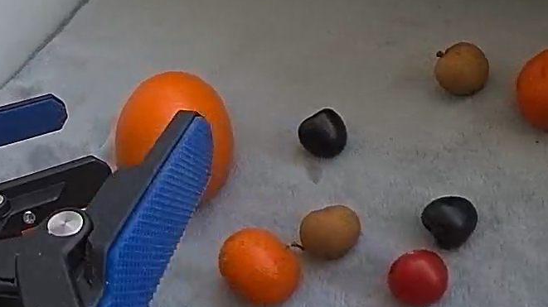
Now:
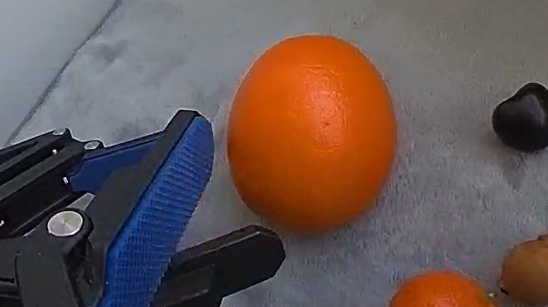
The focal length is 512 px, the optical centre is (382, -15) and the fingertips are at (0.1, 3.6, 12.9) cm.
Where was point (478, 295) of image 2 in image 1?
[283, 251]
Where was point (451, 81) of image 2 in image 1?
[275, 111]
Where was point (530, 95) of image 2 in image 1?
[322, 116]
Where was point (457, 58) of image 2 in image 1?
[281, 95]
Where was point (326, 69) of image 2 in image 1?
[184, 95]
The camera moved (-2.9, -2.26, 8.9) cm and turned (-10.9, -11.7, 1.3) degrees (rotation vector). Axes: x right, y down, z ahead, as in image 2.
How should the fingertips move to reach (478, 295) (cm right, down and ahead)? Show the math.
Match in image 1: (283, 251)
Lens distortion: too large to triangulate
Depth by eye ≈ 13.1 cm
Right of the camera ≈ 2.9 cm
Down from the camera ≈ 9.3 cm
Offset = (right, down, depth) − fingertips = (2.9, 9.3, 13.1) − (0.1, 3.6, 12.9) = (2.8, 5.7, 0.2) cm
Between the fingers? no
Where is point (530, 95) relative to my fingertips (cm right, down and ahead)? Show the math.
Match in image 1: (322, 116)
Lens distortion: too large to triangulate
Depth by eye ≈ 17.4 cm
Right of the camera ≈ 5.3 cm
Down from the camera ≈ 3.9 cm
Offset = (right, down, depth) − fingertips = (5.3, 3.9, 17.4) − (0.1, 3.6, 12.9) = (5.2, 0.3, 4.5) cm
Between the fingers? no
